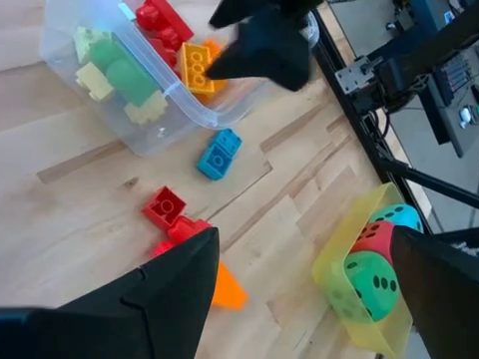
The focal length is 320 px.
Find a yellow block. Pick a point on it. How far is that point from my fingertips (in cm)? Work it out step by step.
Where the fingertips would meet: pixel (309, 239), depth ~ 11.0 cm
Yellow block: pixel (91, 79), depth ~ 28.3 cm
Ahead = object depth - fingertip depth = 28.3 - 11.0 = 17.3 cm
Right of the fingertips ~ -17.6 cm
Down from the fingertips ~ -11.0 cm
Straight-line distance = sqrt(ahead**2 + right**2 + down**2) = sqrt(17.3**2 + (-17.6)**2 + (-11.0)**2) = 27.0 cm
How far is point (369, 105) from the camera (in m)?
0.68
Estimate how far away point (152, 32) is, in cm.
39.6
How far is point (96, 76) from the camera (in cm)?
28.0
